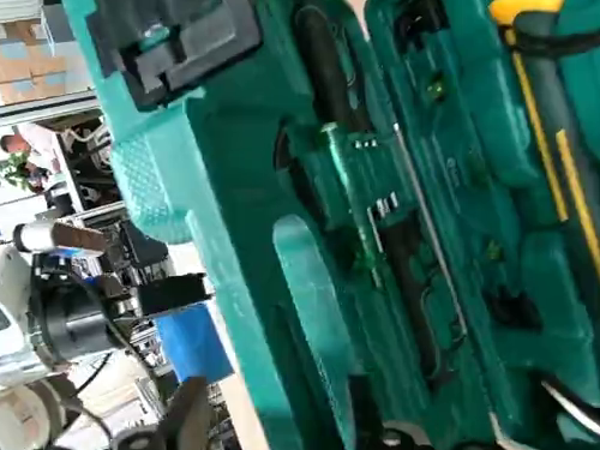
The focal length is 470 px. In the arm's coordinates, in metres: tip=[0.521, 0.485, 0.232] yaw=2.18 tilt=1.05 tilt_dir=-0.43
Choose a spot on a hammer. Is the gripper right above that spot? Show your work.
Hammer: at (567, 180)
Spot straight below the gripper: (332, 363)
Error right in the image ≈ -0.023 m, ignoring height (the point only appears right of the landing spot because of the viewpoint)
Error up in the image ≈ 0.012 m
Image right, in the arm's axes = (cos(yaw), sin(yaw)) = (cos(2.18), sin(2.18)) = (-0.572, 0.820)
Image up, in the arm's axes = (-sin(yaw), cos(yaw)) = (-0.820, -0.572)
Move = error right × image right + error up × image up = -0.023 × (-0.572, 0.820) + 0.012 × (-0.820, -0.572) = (0.003, -0.026) m
Target = tip + move = (0.521, 0.485) + (0.003, -0.026) = (0.524, 0.459) m
Distance to move = √(0.003² + (-0.026)²) = 0.026 m
Lined up (within 0.02 m)? 0.026 ≥ 0.02, so no
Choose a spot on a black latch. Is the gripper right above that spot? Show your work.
Black latch: at (166, 7)
Spot straight below the gripper: (332, 363)
Error right in the image ≈ -0.040 m
Error up in the image ≈ 0.114 m
Image right, in the arm's axes = (cos(yaw), sin(yaw)) = (cos(2.18), sin(2.18)) = (-0.572, 0.820)
Image up, in the arm's axes = (-sin(yaw), cos(yaw)) = (-0.820, -0.572)
Move = error right × image right + error up × image up = -0.040 × (-0.572, 0.820) + 0.114 × (-0.820, -0.572) = (-0.071, -0.098) m
Target = tip + move = (0.521, 0.485) + (-0.071, -0.098) = (0.450, 0.387) m
Distance to move = √((-0.071)² + (-0.098)²) = 0.121 m
Lined up (within 0.02 m)? 0.121 ≥ 0.02, so no
